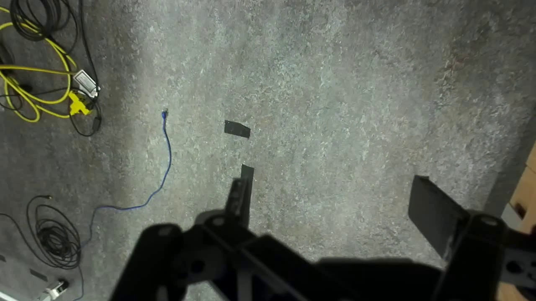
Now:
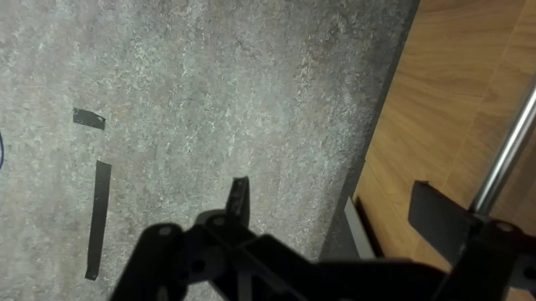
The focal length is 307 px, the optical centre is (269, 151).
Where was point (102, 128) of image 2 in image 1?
[247, 136]
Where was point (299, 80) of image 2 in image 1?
[441, 84]
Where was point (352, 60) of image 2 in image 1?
[505, 58]
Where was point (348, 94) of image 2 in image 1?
[499, 94]
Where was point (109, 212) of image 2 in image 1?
[251, 209]
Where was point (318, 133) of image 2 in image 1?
[461, 136]
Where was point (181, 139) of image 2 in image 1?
[316, 144]
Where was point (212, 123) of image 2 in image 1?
[347, 129]
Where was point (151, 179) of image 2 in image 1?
[288, 181]
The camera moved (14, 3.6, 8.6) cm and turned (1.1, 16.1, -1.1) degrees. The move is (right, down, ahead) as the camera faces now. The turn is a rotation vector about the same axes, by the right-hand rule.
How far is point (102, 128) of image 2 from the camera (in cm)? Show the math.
Match in image 1: (247, 136)
Lens distortion: small
Corrected for the turn = (247, 136) rotated by (-1.1, -16.1, 1.1) degrees = (156, 140)
Parallax in x = 156 - 102 = 54 px
Pixels from centre = 156 - 269 = -113 px
Depth = (focal length * move right - pixels from centre * move ahead) / parallax = (307 * 14 - (-113) * 8.6) / 54 = (4298 - (-971.8)) / 54 = 5269.8 / 54 = 97.6 cm
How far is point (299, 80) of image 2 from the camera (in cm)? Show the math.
Match in image 1: (441, 84)
Lens distortion: small
Corrected for the turn = (441, 84) rotated by (-1.1, -16.1, 1.1) degrees = (341, 99)
Parallax in x = 341 - 299 = 42 px
Pixels from centre = 341 - 269 = 72 px
Depth = (focal length * move right - pixels from centre * move ahead) / parallax = (307 * 14 - 72 * 8.6) / 42 = (4298 - 619.2) / 42 = 3678.8 / 42 = 87.6 cm
